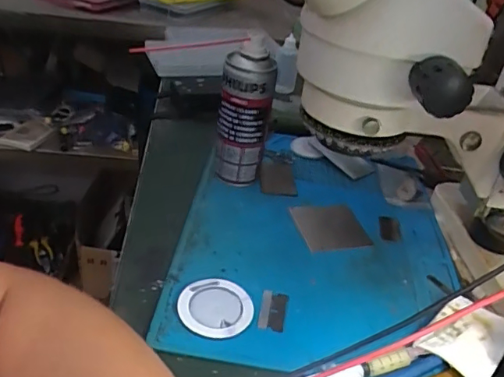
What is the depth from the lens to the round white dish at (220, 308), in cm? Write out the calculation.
Edge pixels: (176, 308), (254, 308)
True size across the view ≈ 5.9 cm
Apparent size = 254 − 176 = 78 px
Focal length ≈ 500 px
Distance = focal length × true size / apparent size = 500 × 5.9 / 78 = 37.8 cm
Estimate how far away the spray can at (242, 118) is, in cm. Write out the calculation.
Edge pixels: (254, 34), (235, 184)
True size across the view ≈ 15.2 cm
Apparent size = √((254 − 235)² + (184 − 34)²) = 151 px
Distance = focal length × true size / apparent size = 500 × 15.2 / 151 = 50.3 cm
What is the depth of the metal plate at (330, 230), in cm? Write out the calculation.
Edge pixels: (289, 208), (372, 243)
True size across the view ≈ 8.9 cm
Apparent size = √((372 − 289)² + (243 − 208)²) = 90 px
Distance = focal length × true size / apparent size = 500 × 8.9 / 90 = 49.4 cm
